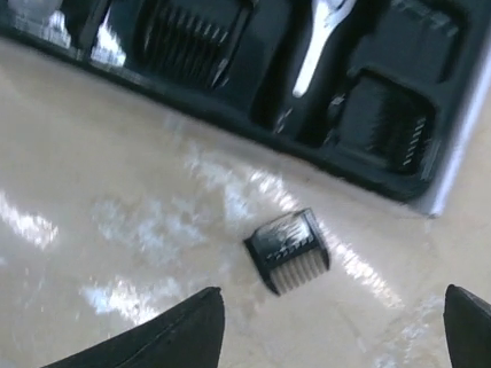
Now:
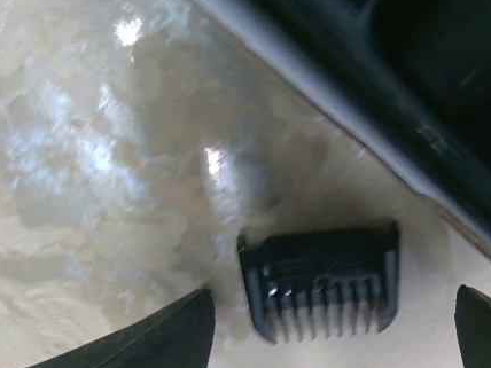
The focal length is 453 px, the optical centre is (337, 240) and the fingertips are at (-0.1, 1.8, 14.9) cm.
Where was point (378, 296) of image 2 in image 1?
[314, 244]
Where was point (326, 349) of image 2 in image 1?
[308, 291]
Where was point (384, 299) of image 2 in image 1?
[318, 245]
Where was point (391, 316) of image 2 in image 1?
[327, 255]
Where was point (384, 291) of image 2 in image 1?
[316, 240]
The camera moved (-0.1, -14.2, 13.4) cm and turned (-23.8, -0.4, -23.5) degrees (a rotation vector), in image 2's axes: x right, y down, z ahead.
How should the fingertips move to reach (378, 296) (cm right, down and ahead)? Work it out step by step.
Same point in image 1: (314, 244)
Lens distortion: small
With the camera's turn undone = (314, 244) rotated by (23.8, 0.4, 23.5) degrees = (356, 41)
Disparity in y = 41 − 296 = -255 px
Pixels from centre = 41 − 240 = -199 px
Depth = (focal length × move down − pixels from centre × move ahead) ÷ disparity = (453 × (-14.2) − (-199) × 13.4) ÷ (-255) = (-6432.6 − (-2666.6)) ÷ (-255) = -3766 ÷ (-255) = 14.8 cm
Right of the camera = (x − centre x) × depth ÷ focal length = (378 − 337) × 14.8 ÷ 453 = 1.3 cm
Down from the camera = (y − centre y) × depth ÷ focal length = (296 − 240) × 14.8 ÷ 453 = 1.8 cm
From the fingertips = (right, down, depth) − fingertips = (1.3, 1.8, 14.8) − (-0.1, 1.8, 14.9) = (1.4, 0.0, -0.1) cm
Between the fingers? yes
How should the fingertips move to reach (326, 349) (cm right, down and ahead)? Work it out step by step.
Same point in image 1: (308, 291)
Lens distortion: small
With the camera's turn undone = (308, 291) rotated by (23.8, 0.4, 23.5) degrees = (331, 87)
Disparity in y = 87 − 349 = -262 px
Pixels from centre = 87 − 240 = -153 px
Depth = (focal length × move down − pixels from centre × move ahead) ÷ disparity = (453 × (-14.2) − (-153) × 13.4) ÷ (-262) = (-6432.6 − (-2050.2)) ÷ (-262) = -4382.4 ÷ (-262) = 16.7 cm
Right of the camera = (x − centre x) × depth ÷ focal length = (326 − 337) × 16.7 ÷ 453 = -0.4 cm
Down from the camera = (y − centre y) × depth ÷ focal length = (349 − 240) × 16.7 ÷ 453 = 4.0 cm
From the fingertips = (right, down, depth) − fingertips = (-0.4, 4.0, 16.7) − (-0.1, 1.8, 14.9) = (-0.3, 2.2, 1.8) cm
Between the fingers? no
